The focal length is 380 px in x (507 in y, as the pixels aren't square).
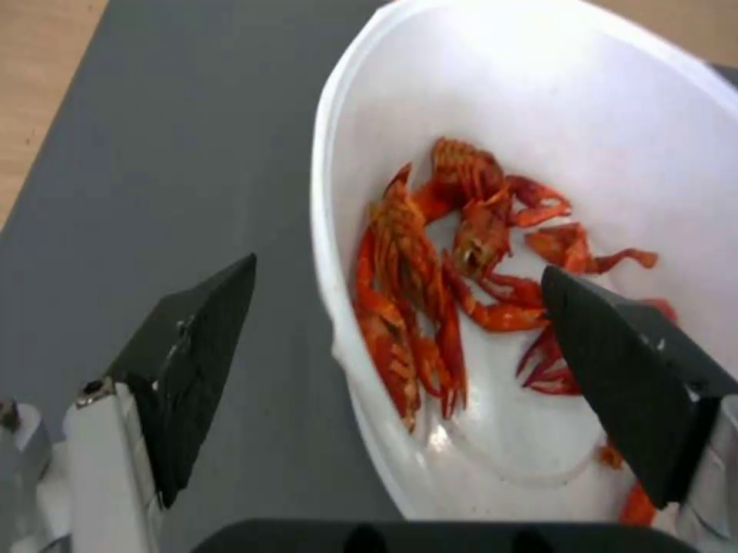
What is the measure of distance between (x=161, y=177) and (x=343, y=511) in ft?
0.608

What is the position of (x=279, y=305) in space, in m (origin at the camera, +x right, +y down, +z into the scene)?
(-0.050, 0.011, 0.212)

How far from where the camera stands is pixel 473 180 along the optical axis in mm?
211

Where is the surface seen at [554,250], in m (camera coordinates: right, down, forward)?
(0.108, -0.013, 0.215)

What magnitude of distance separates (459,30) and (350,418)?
16.2 cm

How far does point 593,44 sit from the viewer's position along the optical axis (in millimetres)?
202

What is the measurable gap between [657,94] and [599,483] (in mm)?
156

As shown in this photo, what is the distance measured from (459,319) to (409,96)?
0.093 meters

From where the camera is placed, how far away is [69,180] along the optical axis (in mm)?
219

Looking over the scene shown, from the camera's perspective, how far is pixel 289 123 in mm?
269

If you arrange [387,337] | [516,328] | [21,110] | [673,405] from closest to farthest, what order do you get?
1. [673,405]
2. [387,337]
3. [516,328]
4. [21,110]

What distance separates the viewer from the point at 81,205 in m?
0.214

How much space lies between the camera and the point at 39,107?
238mm

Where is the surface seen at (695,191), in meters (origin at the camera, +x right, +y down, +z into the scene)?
(0.171, -0.034, 0.193)

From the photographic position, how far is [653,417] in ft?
0.271

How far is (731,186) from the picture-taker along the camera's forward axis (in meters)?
0.184

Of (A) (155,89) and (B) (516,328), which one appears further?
(A) (155,89)

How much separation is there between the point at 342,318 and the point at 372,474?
101 mm

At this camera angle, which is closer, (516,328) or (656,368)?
(656,368)

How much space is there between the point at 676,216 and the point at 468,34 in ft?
0.440

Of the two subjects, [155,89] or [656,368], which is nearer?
[656,368]

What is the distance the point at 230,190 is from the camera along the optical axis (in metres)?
0.238

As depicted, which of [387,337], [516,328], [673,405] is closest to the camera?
[673,405]
